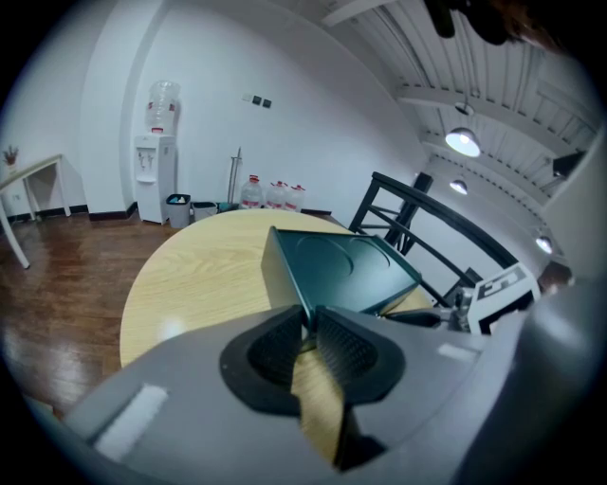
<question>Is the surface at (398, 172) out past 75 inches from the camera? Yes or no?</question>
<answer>yes</answer>
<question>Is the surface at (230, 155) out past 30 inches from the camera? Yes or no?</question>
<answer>yes</answer>
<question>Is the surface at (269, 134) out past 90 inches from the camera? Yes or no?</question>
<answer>no</answer>
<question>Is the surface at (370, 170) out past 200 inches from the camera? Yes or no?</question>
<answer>no</answer>
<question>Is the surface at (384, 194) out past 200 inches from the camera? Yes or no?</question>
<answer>no</answer>
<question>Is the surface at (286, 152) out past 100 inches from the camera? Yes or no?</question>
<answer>no</answer>
